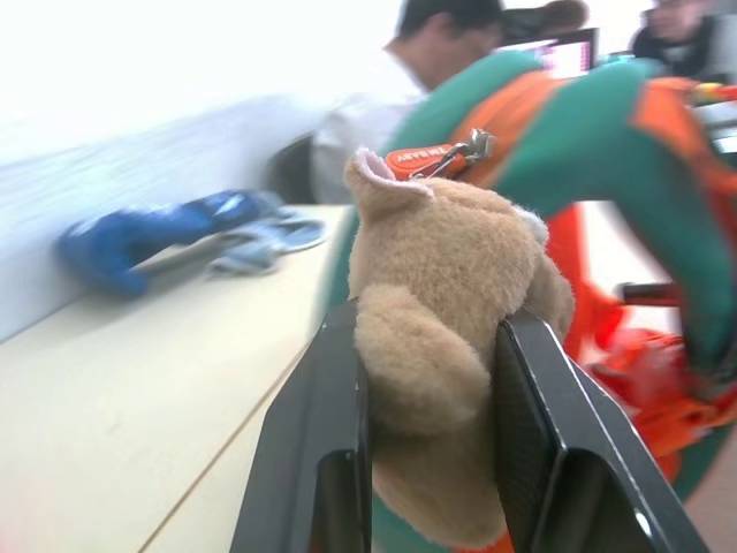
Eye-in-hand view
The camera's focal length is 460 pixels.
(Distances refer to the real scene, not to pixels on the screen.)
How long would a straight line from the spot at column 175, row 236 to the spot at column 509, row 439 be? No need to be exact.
About 604 mm
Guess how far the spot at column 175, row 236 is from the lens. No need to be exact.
About 600 mm
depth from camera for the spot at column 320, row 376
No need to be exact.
About 64 mm
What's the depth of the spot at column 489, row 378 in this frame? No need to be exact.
About 74 mm
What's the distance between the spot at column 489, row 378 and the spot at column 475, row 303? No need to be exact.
About 13 mm
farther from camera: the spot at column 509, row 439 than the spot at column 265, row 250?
No
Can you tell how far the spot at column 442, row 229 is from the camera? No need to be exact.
About 83 mm
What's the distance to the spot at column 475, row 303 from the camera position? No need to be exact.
About 77 mm
